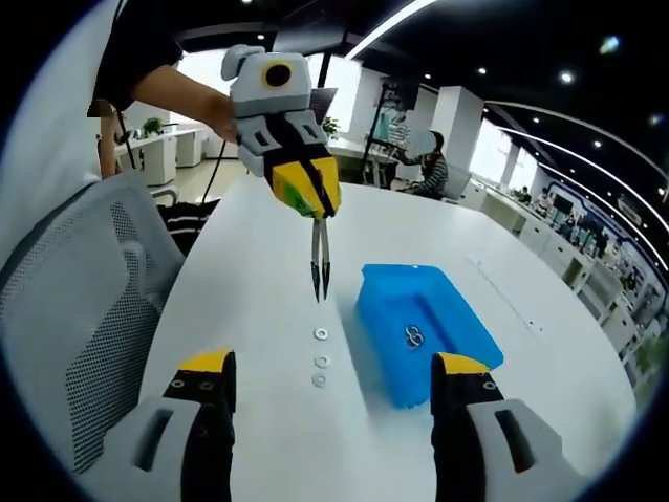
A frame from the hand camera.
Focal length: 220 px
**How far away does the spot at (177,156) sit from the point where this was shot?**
2967 mm.

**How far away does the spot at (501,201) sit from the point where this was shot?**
2342 mm.

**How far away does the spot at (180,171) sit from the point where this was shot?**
3009 mm.

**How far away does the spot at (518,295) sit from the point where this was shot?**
371 mm.

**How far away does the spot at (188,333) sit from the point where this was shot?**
181 mm.

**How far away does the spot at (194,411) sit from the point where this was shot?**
69 mm.

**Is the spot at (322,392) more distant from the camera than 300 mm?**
No.

